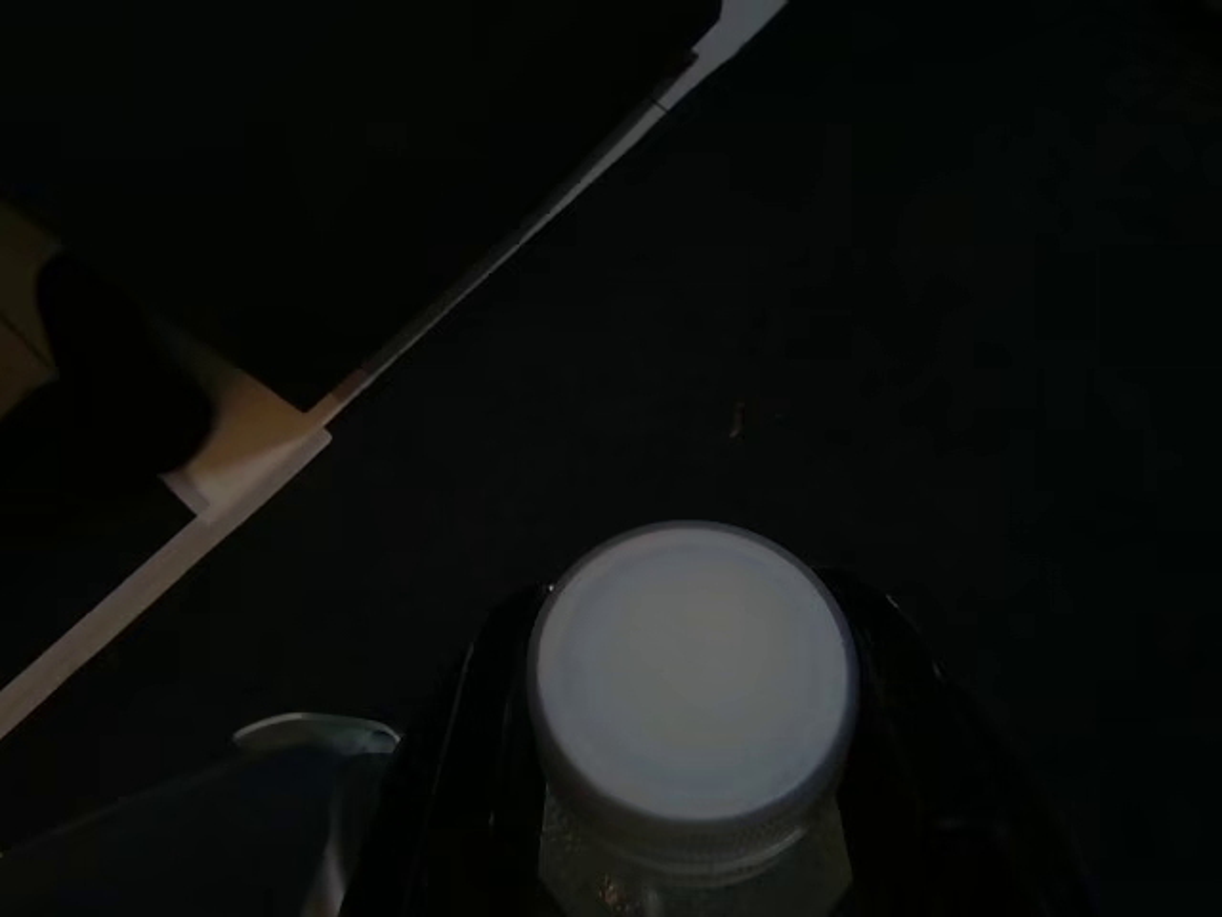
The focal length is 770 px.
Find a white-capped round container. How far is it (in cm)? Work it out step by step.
Location: (694, 663)
Edge pixels: (538, 729), (854, 702)
Size in the image = √((854 − 538)² + (729 − 702)²) = 317 px
Real size ≈ 3.0 cm
Depth = focal length × real size ÷ size in the image = 770 × 3.0 ÷ 317 = 7.3 cm
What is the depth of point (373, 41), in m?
0.412
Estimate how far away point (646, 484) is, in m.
0.657
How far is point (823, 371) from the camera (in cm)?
67.8
